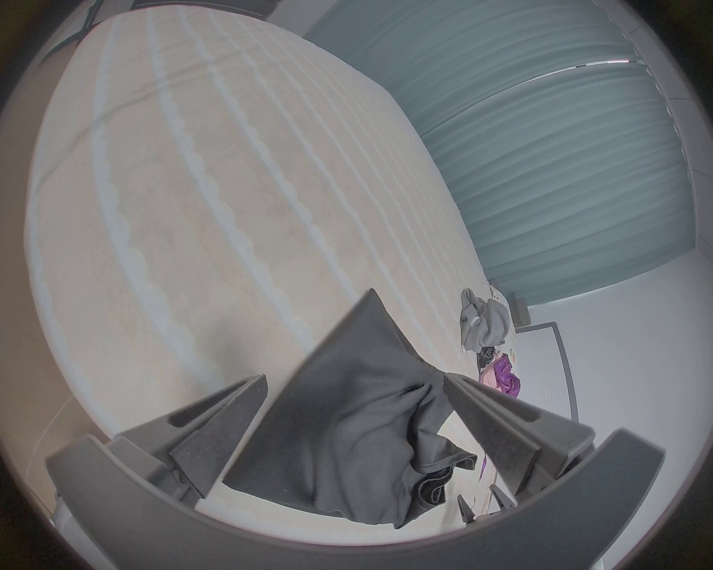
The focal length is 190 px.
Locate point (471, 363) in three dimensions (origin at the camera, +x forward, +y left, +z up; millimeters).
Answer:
(497, -346, -234)

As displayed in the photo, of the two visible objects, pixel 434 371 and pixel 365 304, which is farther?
pixel 434 371

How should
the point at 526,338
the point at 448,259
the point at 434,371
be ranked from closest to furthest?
the point at 434,371 < the point at 448,259 < the point at 526,338

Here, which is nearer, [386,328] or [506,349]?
[386,328]

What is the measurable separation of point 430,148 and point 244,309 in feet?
5.281

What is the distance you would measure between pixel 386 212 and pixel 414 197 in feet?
0.634

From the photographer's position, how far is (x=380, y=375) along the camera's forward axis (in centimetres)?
19.5

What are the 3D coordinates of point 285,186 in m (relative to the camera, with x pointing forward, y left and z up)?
(0.181, 0.074, 0.103)

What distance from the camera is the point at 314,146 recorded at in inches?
9.09

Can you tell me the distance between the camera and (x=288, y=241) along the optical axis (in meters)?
0.170

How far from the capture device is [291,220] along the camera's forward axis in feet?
0.583

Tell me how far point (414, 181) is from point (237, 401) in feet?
2.013

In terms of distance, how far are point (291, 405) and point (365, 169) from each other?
35.6 centimetres

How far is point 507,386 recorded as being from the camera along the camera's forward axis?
490 mm

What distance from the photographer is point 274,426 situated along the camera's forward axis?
11.1 centimetres

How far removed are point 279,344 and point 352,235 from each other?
15.8 cm

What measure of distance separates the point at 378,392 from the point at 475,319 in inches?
16.69

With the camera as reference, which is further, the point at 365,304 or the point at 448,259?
the point at 448,259

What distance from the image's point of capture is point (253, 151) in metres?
0.160

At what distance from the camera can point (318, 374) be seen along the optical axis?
14.8 centimetres

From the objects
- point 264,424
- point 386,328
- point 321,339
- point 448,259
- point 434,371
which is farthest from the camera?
point 448,259

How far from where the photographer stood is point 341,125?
299 mm

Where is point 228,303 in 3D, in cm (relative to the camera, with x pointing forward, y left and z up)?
(12.1, 9.0, -1.3)
